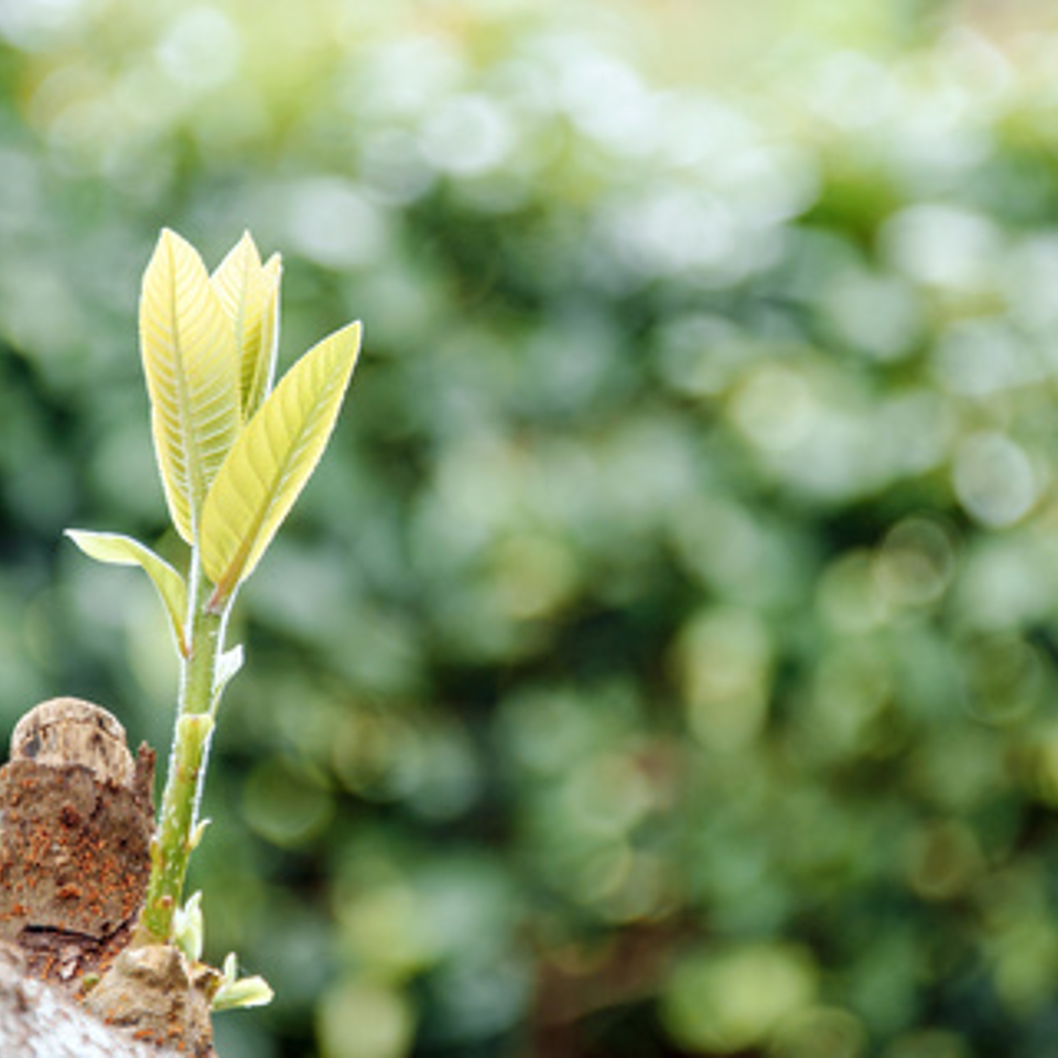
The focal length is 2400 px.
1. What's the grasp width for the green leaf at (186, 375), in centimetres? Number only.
1.4
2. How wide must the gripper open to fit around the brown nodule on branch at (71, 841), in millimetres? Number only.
24
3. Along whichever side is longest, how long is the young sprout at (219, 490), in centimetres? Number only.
11.1
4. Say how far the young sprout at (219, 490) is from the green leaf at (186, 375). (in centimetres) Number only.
2.0
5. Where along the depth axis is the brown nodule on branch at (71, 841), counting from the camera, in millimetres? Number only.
385
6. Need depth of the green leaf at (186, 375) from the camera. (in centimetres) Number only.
37.7
